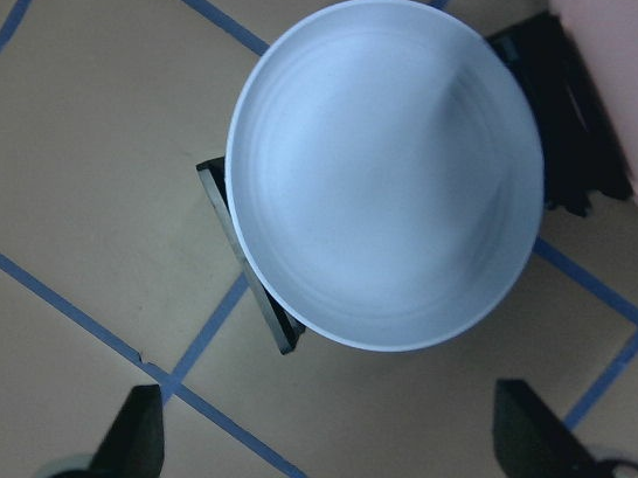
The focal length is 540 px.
Query: For the fingertips to meet the plate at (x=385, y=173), what sideways, vertical and forward/back shift is required, in millimeters? Answer in a sentence.
Result: The gripper-frame move from the fingertips to the plate is 51 mm to the right, 53 mm up and 192 mm forward.
